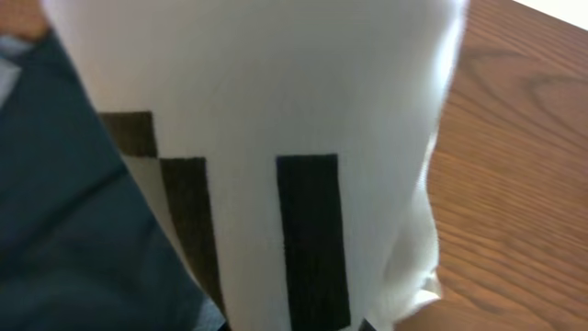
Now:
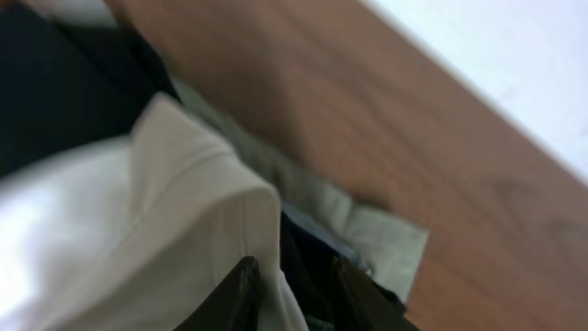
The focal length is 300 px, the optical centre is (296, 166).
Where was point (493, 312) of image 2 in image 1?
[449, 162]
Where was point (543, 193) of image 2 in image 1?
[523, 52]
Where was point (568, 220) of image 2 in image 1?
[555, 73]
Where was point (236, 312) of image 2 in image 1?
on the gripper
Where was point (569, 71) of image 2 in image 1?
out of view
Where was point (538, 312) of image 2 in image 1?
[501, 158]
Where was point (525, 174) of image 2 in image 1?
[500, 37]
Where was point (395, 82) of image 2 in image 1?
out of view
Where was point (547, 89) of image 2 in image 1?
out of view
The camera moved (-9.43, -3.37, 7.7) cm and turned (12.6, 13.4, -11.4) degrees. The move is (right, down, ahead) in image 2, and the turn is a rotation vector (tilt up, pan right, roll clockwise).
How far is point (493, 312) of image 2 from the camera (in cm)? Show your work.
In image 1: (449, 162)
Lens distortion: small
With the camera's turn undone = (449, 162) rotated by (-12.6, -13.4, 11.4) degrees = (364, 249)
Shift in x = 364 - 493 = -129 px
Pixels from centre = 364 - 296 = 68 px
Depth = (focal length * move right - pixels from centre * move ahead) / shift = (300 * (-9.43) - 68 * 7.7) / (-129) = (-2829 - 523.6) / (-129) = -3352.6 / (-129) = 26.0 cm
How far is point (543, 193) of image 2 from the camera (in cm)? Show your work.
In image 1: (523, 52)
Lens distortion: small
With the camera's turn undone = (523, 52) rotated by (-12.6, -13.4, 11.4) degrees = (430, 165)
Shift in x = 430 - 543 = -113 px
Pixels from centre = 430 - 296 = 134 px
Depth = (focal length * move right - pixels from centre * move ahead) / shift = (300 * (-9.43) - 134 * 7.7) / (-113) = (-2829 - 1031.8) / (-113) = -3860.8 / (-113) = 34.2 cm
